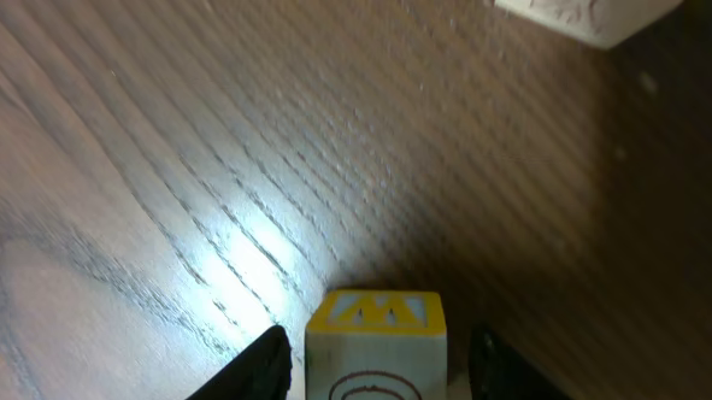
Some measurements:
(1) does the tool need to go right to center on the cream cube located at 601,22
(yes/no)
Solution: yes
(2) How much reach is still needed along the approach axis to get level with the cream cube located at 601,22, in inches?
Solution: 1.4in
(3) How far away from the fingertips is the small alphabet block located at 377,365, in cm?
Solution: 1.6cm
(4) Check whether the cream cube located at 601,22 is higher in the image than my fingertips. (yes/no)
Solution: yes
